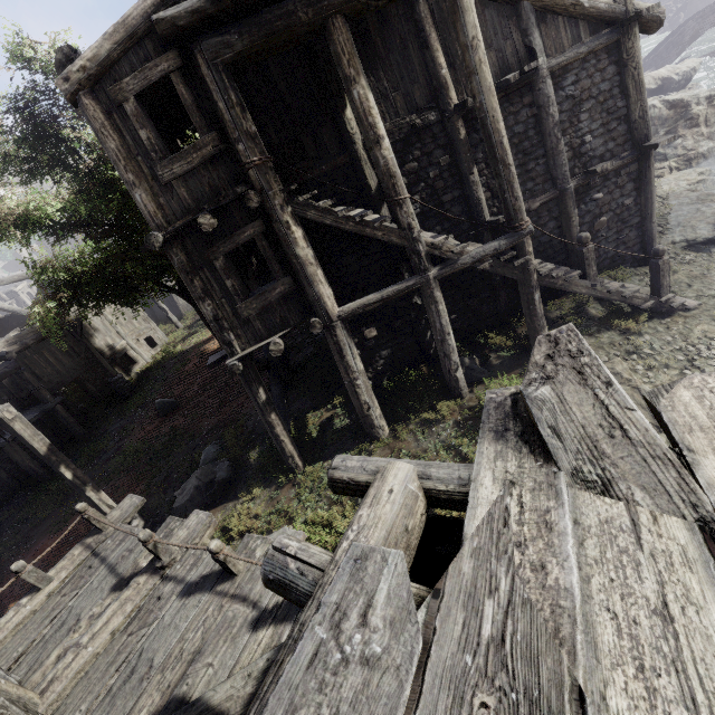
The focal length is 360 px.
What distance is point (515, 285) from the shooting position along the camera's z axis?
10.7 m

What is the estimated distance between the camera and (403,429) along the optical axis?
902 cm

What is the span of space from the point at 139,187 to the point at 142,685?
7548 mm

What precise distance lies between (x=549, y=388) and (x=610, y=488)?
0.68 meters

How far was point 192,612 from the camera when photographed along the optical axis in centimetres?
500

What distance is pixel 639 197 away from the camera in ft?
34.1

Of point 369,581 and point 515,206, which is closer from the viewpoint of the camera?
point 369,581

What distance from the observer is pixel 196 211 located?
6777mm

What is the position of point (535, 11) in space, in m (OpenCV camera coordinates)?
(4.16, -8.08, 8.35)

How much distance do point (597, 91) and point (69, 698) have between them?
1552 centimetres

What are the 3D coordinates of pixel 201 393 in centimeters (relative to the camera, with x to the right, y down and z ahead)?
(-712, 166, 1634)

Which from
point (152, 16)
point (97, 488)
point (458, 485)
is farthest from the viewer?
point (97, 488)

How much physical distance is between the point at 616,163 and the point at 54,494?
22.1 metres

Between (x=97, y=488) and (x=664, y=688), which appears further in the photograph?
(x=97, y=488)

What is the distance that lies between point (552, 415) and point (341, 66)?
23.0ft

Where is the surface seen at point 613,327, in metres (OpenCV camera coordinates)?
(6.62, -0.76, 9.23)

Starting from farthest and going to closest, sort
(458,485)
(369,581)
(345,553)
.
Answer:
(458,485) → (345,553) → (369,581)

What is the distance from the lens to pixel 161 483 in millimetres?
11766

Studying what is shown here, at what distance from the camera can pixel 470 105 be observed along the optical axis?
870 cm

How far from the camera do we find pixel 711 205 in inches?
510

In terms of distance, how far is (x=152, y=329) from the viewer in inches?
992

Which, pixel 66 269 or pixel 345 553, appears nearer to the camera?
pixel 345 553

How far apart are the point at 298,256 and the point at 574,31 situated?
879cm
